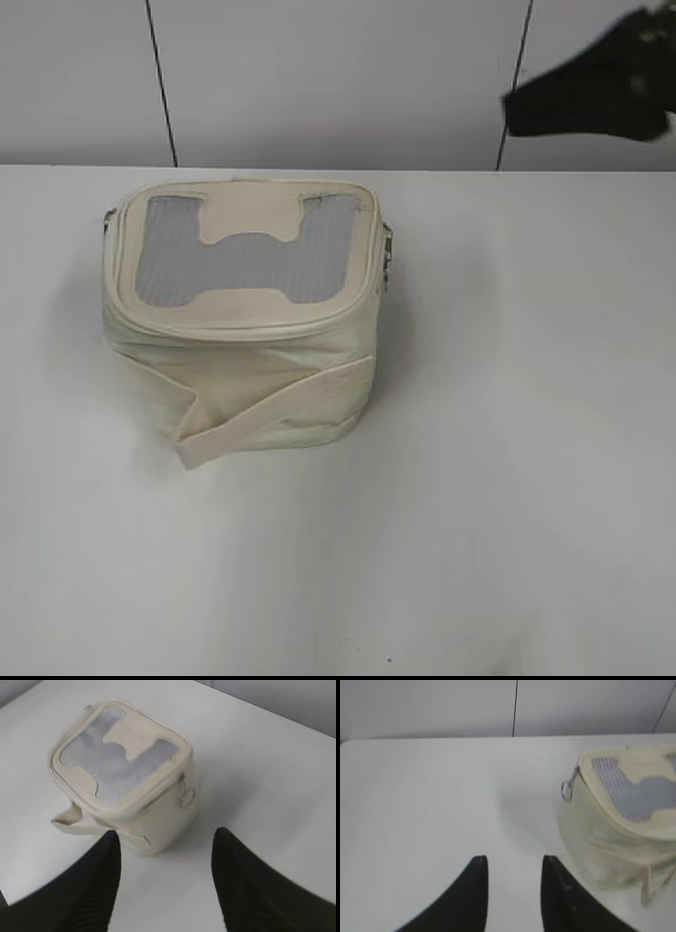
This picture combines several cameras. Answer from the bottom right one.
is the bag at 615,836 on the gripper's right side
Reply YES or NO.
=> YES
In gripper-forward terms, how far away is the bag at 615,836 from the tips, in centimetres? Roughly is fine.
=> 20 cm
